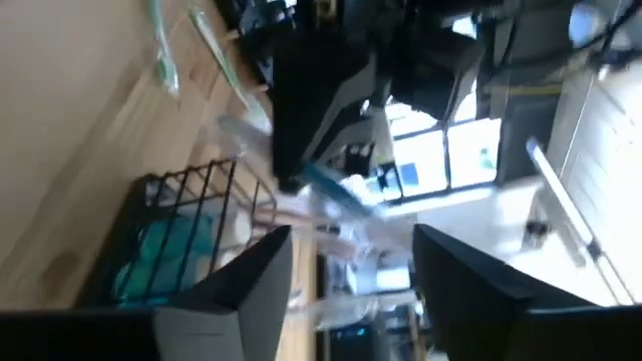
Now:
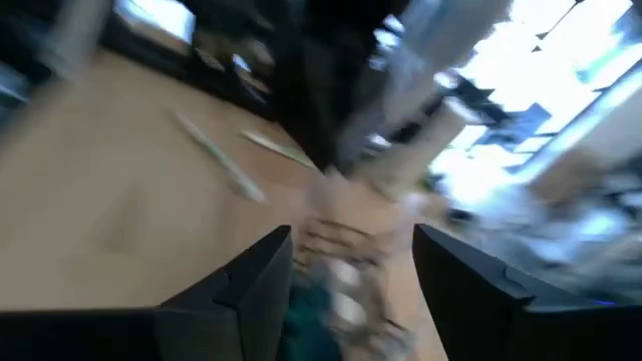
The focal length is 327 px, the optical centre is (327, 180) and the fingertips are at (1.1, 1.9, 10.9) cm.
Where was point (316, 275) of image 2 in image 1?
[211, 209]
